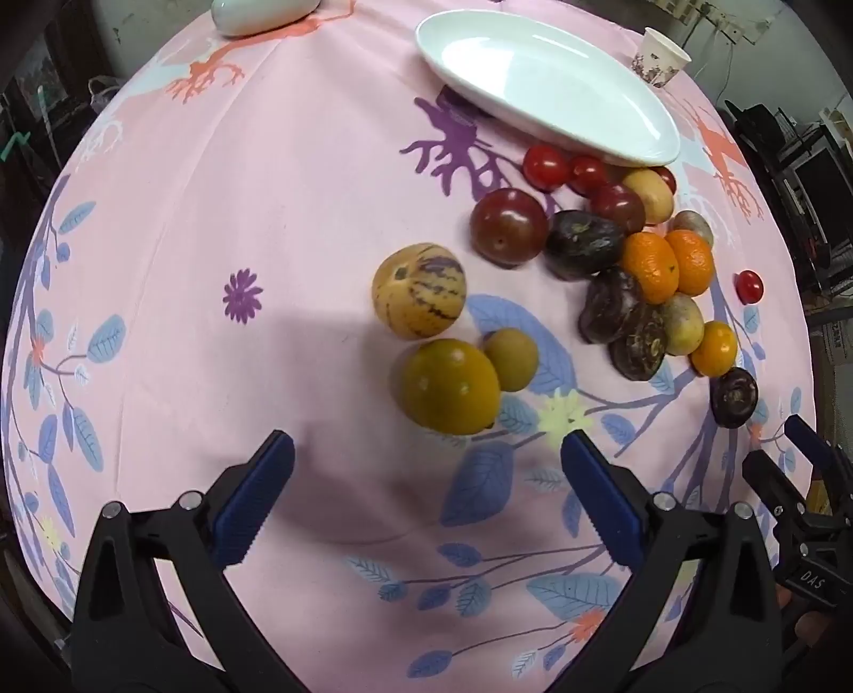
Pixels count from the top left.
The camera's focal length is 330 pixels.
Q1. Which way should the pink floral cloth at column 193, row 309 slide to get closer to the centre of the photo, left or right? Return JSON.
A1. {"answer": "right"}

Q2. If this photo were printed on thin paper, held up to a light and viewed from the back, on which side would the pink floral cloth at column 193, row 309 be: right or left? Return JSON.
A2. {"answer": "right"}

